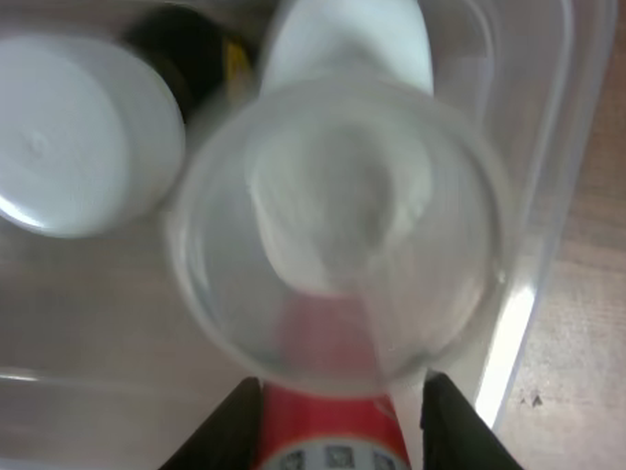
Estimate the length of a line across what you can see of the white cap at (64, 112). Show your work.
Physical size ≈ 3.0 cm
Endpoints: (56, 237), (69, 35)
Apparent size = √((69 - 56)² + (237 - 35)²) = 202 px
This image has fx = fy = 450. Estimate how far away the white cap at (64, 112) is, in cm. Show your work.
Distance = focal length × physical size / apparent size = 450 × 3.0 / 202 = 6.7 cm
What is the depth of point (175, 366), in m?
0.220
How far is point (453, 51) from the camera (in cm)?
16.6
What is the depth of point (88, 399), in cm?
22.9
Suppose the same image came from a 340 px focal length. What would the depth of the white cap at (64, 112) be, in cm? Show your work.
Distance = focal length × physical size / apparent size = 340 × 3.0 / 202 = 5.0 cm
